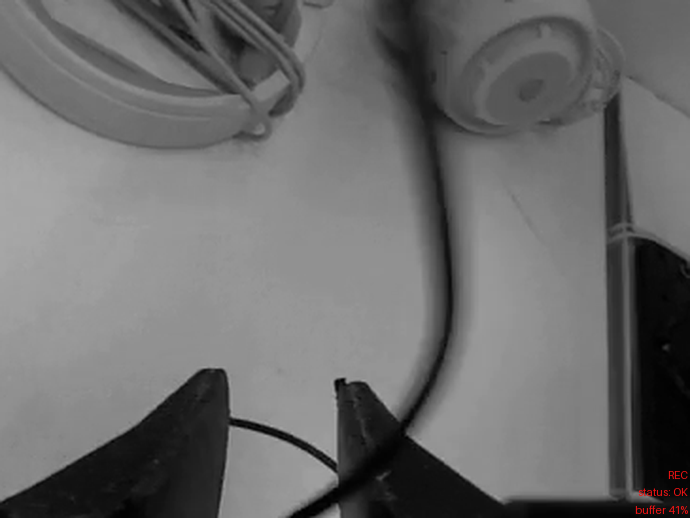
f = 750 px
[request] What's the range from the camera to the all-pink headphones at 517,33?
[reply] 437 mm
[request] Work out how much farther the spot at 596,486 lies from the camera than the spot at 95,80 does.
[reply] 64 mm
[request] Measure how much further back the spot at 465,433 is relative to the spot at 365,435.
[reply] 263 mm
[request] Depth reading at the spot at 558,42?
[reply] 445 mm
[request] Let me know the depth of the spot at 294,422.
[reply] 324 mm
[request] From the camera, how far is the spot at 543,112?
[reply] 488 mm
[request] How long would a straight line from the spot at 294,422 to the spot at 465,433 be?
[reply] 96 mm
